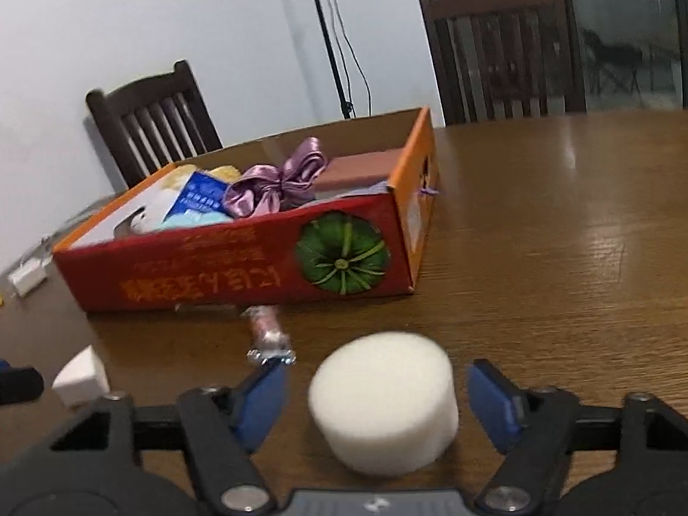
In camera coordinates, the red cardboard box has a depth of 28.0 centimeters.
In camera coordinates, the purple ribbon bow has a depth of 43.6 centimeters.
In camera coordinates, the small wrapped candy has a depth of 24.8 centimeters.
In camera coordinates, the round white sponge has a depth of 16.0 centimeters.
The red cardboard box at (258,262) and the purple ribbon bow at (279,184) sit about 17.5 centimeters from each other.
